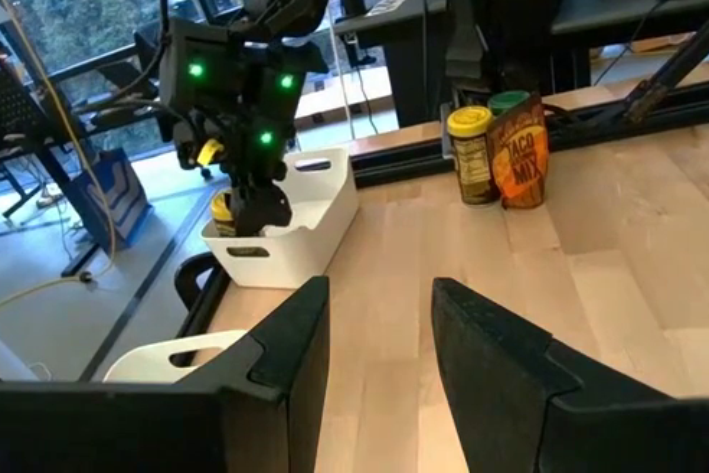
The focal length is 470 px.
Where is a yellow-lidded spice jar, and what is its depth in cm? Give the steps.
Position in the image: (470, 118)
Edge pixels: (468, 107), (477, 204)
Apparent size = sqrt((477 - 468)**2 + (204 - 107)**2) = 97 px
Physical size ~ 11.4 cm
Distance = focal length * physical size / apparent size = 470 * 11.4 / 97 = 55.2 cm
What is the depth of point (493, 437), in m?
0.073
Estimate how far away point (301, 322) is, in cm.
8.0
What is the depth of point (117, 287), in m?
2.398
